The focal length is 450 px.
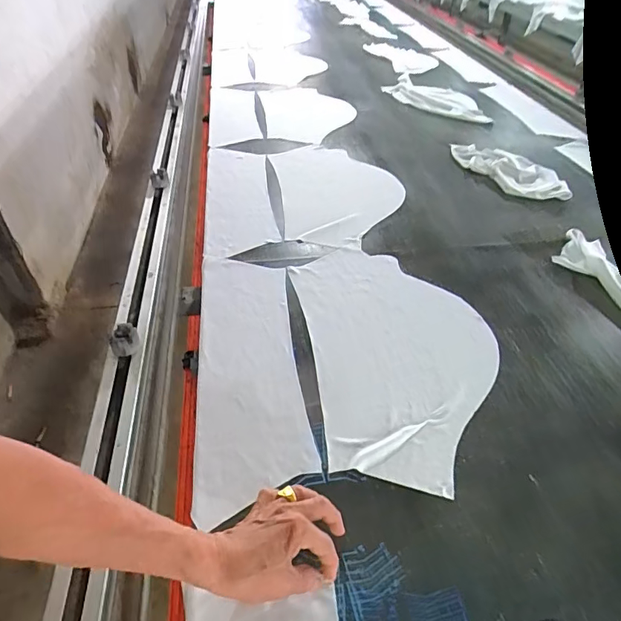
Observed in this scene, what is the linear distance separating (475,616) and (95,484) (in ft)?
1.22

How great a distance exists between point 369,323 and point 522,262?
38.7 centimetres

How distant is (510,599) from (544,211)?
2.885ft

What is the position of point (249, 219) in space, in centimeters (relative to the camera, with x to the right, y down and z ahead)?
(-12.9, -19.3, 95.3)

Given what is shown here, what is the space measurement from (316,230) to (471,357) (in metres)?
0.41

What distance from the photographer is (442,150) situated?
1.34 metres

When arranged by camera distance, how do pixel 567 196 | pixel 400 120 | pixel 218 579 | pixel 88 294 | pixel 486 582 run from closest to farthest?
1. pixel 218 579
2. pixel 486 582
3. pixel 567 196
4. pixel 400 120
5. pixel 88 294

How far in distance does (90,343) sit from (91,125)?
4.403 ft

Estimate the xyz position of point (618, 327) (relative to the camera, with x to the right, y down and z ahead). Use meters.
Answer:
(0.536, 0.030, 0.780)

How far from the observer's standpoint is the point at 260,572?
15.11 inches

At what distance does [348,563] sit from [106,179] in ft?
8.70

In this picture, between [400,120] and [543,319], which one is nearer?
[543,319]

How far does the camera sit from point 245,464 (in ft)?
1.78

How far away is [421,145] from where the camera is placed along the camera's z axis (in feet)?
4.55

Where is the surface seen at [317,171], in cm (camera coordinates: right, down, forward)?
(1.8, -35.8, 115.9)

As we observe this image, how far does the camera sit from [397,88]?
1.79 meters

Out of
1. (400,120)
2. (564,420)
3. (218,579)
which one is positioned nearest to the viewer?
(218,579)

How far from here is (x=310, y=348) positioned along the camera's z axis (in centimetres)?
69.3

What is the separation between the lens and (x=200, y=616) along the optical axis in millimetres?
425

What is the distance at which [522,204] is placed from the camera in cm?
109.1

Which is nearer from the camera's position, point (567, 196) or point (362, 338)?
point (362, 338)

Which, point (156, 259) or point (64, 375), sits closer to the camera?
point (156, 259)

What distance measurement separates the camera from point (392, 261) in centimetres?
86.5
